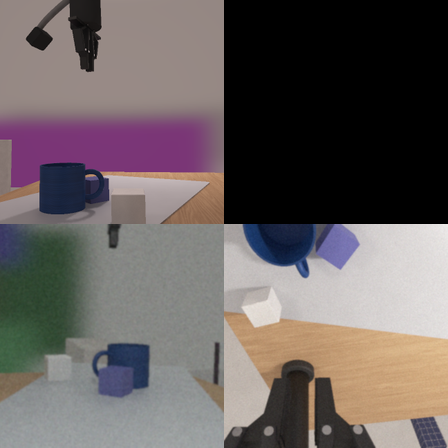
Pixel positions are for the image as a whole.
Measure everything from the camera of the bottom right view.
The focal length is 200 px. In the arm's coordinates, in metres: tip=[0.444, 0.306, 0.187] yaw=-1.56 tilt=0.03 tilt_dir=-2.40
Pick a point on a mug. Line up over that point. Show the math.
Mug: at (282, 244)
Spot straight below the gripper: (307, 242)
Gap right in the image ≈ -0.040 m
Gap up in the image ≈ -0.001 m
Image right, in the arm's axes = (cos(yaw), sin(yaw)) = (cos(-1.56), sin(-1.56)) = (0.011, -1.000)
Image up, in the arm's axes = (-sin(yaw), cos(yaw)) = (1.000, 0.011)
Move = gap right × image right + gap up × image up = -0.040 × (0.011, -1.000) + (-0.001) × (1.000, 0.011) = (-0.001, 0.040) m
Goal = tip + move = (0.444, 0.306) + (-0.001, 0.040) = (0.443, 0.346) m
Length of the move = √((-0.001)² + 0.040²) = 0.040 m
Lined up before moving (within 0.02 m)? 0.040 ≥ 0.02, so no
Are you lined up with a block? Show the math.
Block: at (336, 244)
Spot straight below the gripper: (307, 242)
Gap right in the image ≈ 0.042 m
Gap up in the image ≈ 0.013 m
Image right, in the arm's axes = (cos(yaw), sin(yaw)) = (cos(-1.56), sin(-1.56)) = (0.011, -1.000)
Image up, in the arm's axes = (-sin(yaw), cos(yaw)) = (1.000, 0.011)
Move = gap right × image right + gap up × image up = 0.042 × (0.011, -1.000) + 0.013 × (1.000, 0.011) = (0.013, -0.042) m
Goal = tip + move = (0.444, 0.306) + (0.013, -0.042) = (0.457, 0.264) m
Length of the move = √(0.013² + (-0.042)²) = 0.044 m
Lined up (within 0.02 m)? 0.044 ≥ 0.02, so no
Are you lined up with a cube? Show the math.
Cube: at (262, 307)
Spot straight below the gripper: (307, 242)
Gap right in the image ≈ -0.082 m
Gap up in the image ≈ -0.091 m
Image right, in the arm's axes = (cos(yaw), sin(yaw)) = (cos(-1.56), sin(-1.56)) = (0.011, -1.000)
Image up, in the arm's axes = (-sin(yaw), cos(yaw)) = (1.000, 0.011)
Move = gap right × image right + gap up × image up = -0.082 × (0.011, -1.000) + (-0.091) × (1.000, 0.011) = (-0.092, 0.081) m
Goal = tip + move = (0.444, 0.306) + (-0.092, 0.081) = (0.352, 0.387) m
Length of the move = √((-0.092)² + 0.081²) = 0.123 m
Lined up (within 0.02 m)? 0.123 ≥ 0.02, so no
